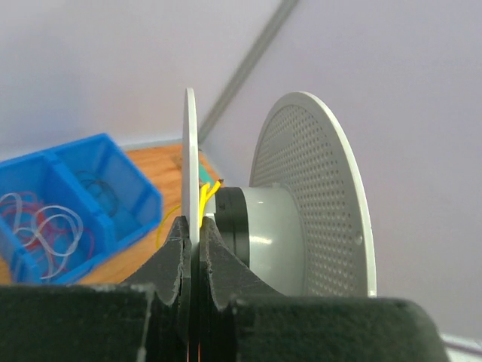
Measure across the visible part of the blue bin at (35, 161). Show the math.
True size ≈ 25.5 cm
Opposite edges: (48, 148), (85, 274)
Size in the image = √((85 − 48)² + (274 − 148)²) = 131 px
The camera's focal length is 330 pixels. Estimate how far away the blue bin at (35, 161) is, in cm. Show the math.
Depth = focal length × true size ÷ size in the image = 330 × 25.5 ÷ 131 = 64.2 cm
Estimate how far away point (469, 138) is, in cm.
64.7
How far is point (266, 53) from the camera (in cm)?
91.9
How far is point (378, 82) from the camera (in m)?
0.74
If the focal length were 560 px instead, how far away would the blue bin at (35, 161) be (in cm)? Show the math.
Depth = focal length × true size ÷ size in the image = 560 × 25.5 ÷ 131 = 109.0 cm
